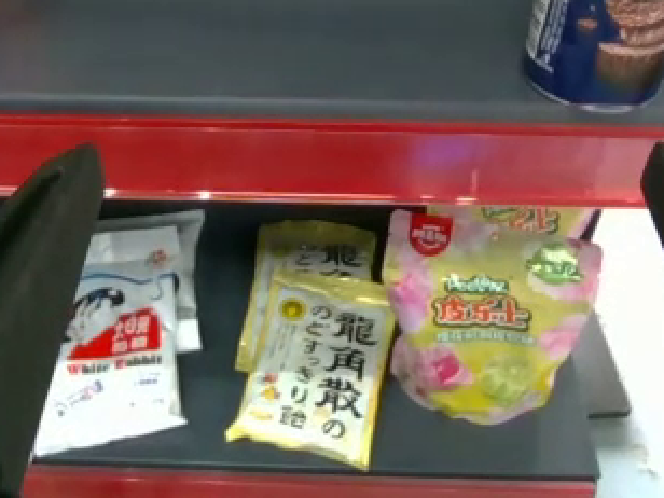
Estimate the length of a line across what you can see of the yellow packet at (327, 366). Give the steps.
Real size: about 12.1 cm
Endpoints: (261, 353), (381, 378)
Size in the image = sqrt((381 - 261)^2 + (378 - 353)^2) = 123 px
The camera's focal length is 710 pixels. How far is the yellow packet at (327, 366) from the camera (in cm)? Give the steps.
Depth = focal length * real size / size in the image = 710 * 12.1 / 123 = 69.8 cm
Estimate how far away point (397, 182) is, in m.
0.333
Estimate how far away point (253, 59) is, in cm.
35.9
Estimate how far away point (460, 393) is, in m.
0.658
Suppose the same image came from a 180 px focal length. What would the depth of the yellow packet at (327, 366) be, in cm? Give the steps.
Depth = focal length * real size / size in the image = 180 * 12.1 / 123 = 17.7 cm
